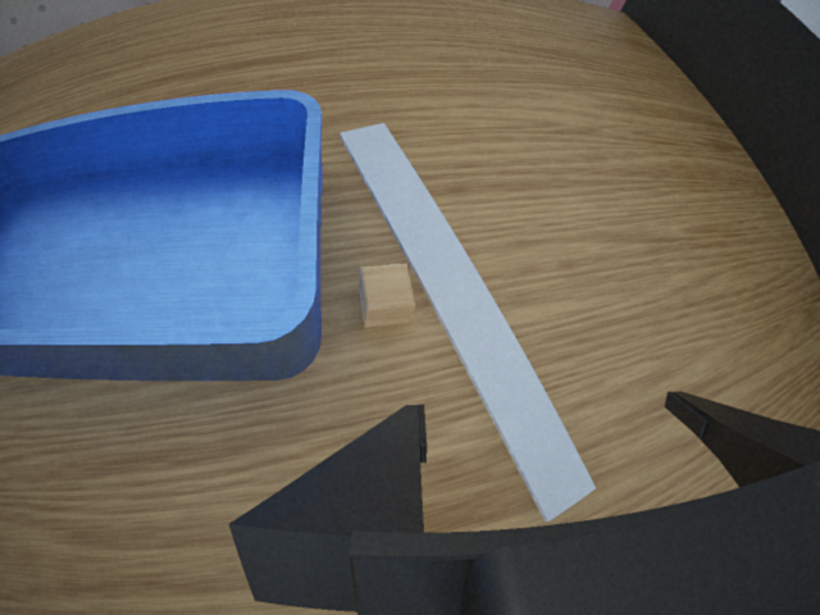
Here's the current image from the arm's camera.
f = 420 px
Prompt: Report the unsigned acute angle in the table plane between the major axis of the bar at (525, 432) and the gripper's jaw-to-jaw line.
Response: 64°

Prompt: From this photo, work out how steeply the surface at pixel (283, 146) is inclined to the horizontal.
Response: 90°

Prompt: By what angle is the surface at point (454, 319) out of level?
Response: 0°

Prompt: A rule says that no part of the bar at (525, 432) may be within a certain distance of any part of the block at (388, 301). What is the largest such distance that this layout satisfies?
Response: 1 centimetre

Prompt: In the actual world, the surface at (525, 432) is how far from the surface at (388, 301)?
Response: 10 centimetres

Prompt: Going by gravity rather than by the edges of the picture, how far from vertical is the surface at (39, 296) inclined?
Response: 90°

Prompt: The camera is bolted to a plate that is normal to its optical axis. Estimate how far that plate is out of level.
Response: 26°

